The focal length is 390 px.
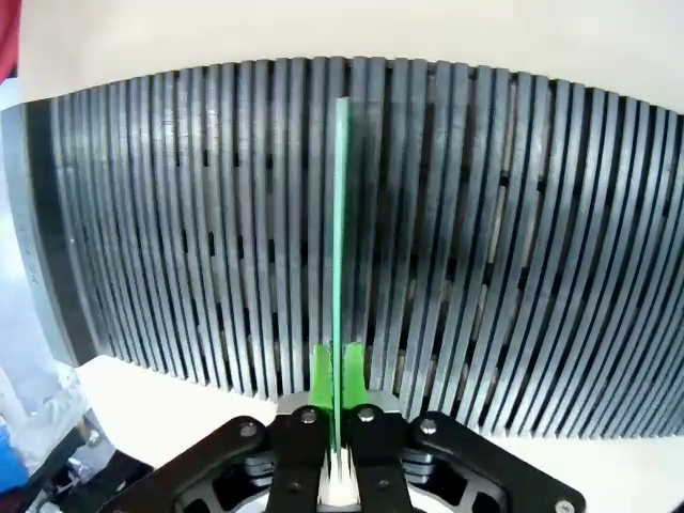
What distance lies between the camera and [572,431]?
0.560ft

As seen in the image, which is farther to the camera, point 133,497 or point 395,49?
point 395,49

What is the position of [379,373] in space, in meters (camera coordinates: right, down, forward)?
(0.019, 0.053, 0.180)

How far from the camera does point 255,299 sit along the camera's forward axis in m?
0.18

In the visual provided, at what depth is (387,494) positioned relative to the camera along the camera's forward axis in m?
0.07

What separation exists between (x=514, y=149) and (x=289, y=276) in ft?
0.36

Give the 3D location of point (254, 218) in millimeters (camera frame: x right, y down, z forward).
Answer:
(-38, -19, 165)

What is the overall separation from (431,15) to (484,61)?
0.03 meters

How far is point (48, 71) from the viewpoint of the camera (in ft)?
0.60

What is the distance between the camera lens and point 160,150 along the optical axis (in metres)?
0.16

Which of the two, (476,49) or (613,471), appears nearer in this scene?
(476,49)

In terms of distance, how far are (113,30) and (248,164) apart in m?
0.13

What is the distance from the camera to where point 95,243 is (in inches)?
7.56

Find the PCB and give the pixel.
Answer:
(340, 246)

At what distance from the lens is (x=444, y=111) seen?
132 millimetres

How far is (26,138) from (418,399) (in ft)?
0.85

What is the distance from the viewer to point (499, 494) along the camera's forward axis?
3.00 inches

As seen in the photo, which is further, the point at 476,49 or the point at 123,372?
the point at 123,372
